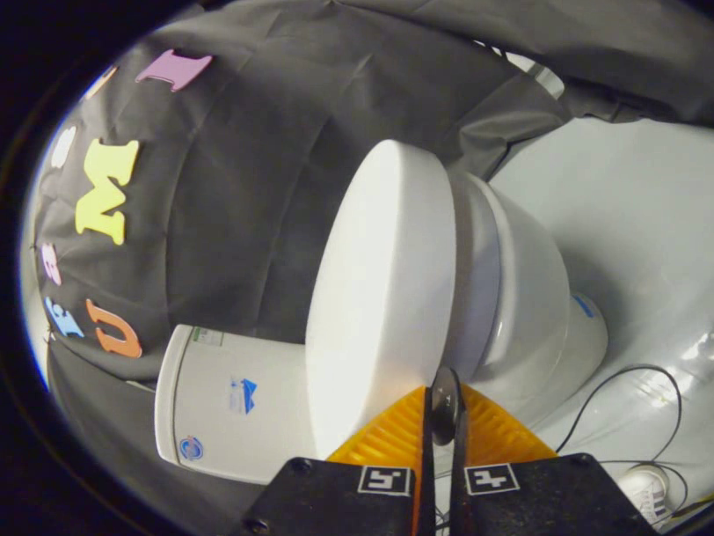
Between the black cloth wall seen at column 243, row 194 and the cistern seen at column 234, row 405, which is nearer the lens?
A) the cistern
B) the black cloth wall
A
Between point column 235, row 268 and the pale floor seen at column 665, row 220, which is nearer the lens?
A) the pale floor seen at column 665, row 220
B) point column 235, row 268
A
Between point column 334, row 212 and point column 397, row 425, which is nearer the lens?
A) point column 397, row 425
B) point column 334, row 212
A
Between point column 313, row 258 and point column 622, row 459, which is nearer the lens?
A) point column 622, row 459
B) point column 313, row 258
A
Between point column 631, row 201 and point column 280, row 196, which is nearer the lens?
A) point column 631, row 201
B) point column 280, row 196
A
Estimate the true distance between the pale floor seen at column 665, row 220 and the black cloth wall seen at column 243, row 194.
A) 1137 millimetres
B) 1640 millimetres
A
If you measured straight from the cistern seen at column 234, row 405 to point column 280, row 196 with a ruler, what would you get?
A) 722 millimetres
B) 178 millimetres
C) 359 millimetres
A
